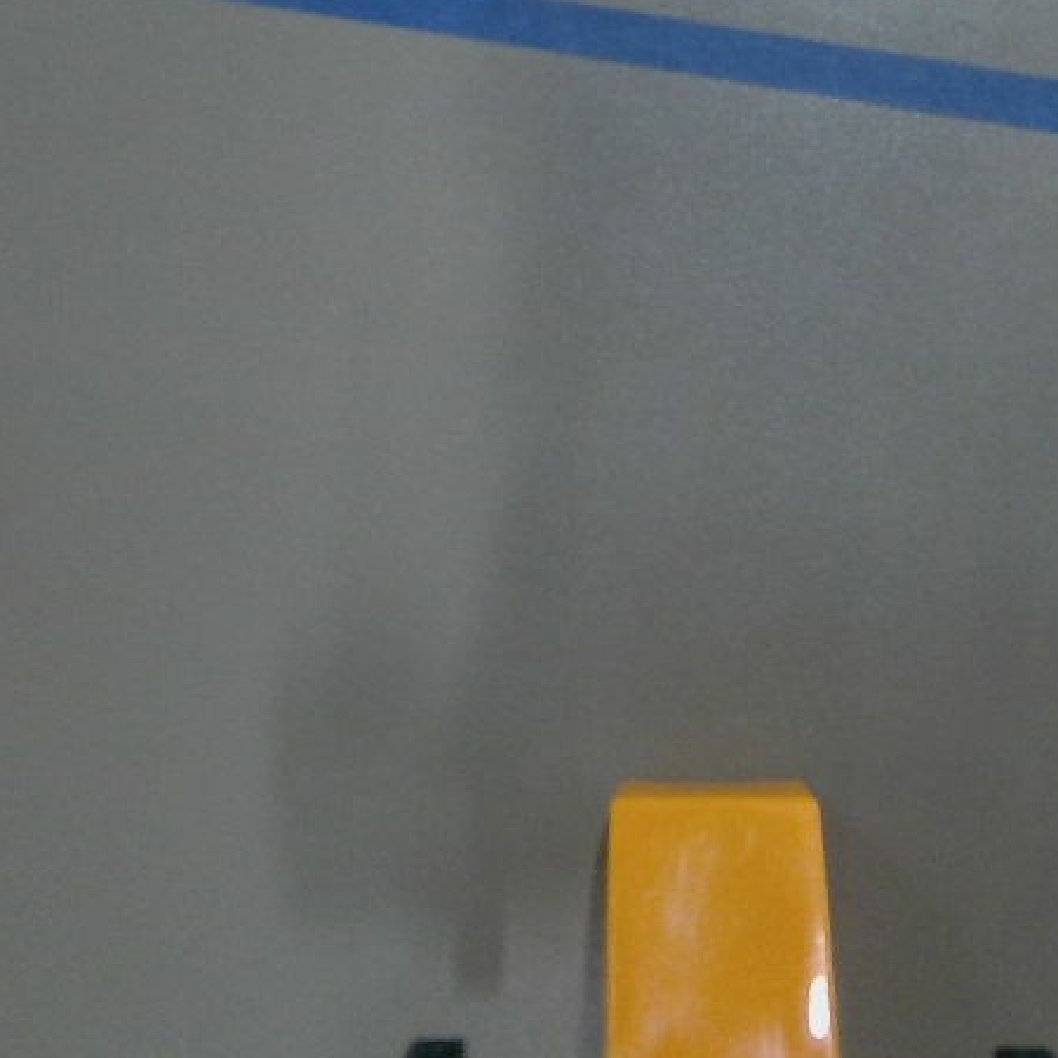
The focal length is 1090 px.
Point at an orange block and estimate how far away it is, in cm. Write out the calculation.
Position in the image: (715, 918)
Edges: (605, 920), (831, 920)
Span in the image = 831 - 605 = 226 px
True span: about 3.2 cm
Distance = focal length * true span / span in the image = 1090 * 3.2 / 226 = 15.4 cm
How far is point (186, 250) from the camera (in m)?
0.196
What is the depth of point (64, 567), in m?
0.190
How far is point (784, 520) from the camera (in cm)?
18.6
